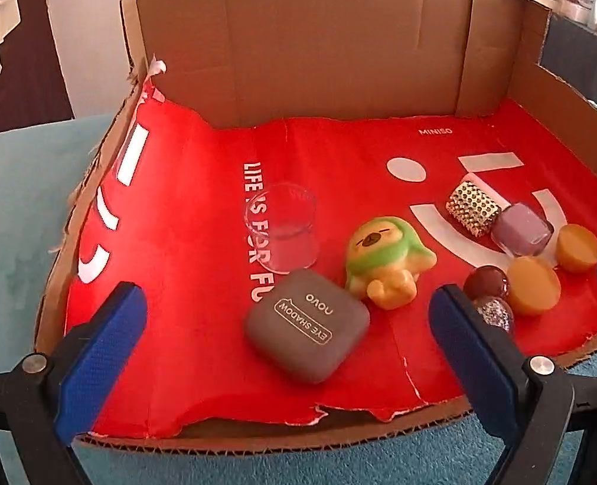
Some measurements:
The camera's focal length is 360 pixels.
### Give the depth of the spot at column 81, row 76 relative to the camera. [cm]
105.6 cm

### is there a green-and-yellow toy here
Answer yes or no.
Yes

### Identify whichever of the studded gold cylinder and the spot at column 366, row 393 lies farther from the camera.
The studded gold cylinder

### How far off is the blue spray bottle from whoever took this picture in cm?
Not in the image

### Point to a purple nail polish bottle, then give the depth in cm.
column 522, row 228, 19.9 cm

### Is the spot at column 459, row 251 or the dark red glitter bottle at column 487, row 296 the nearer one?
The dark red glitter bottle at column 487, row 296

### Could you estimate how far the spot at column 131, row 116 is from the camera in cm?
20.9 cm

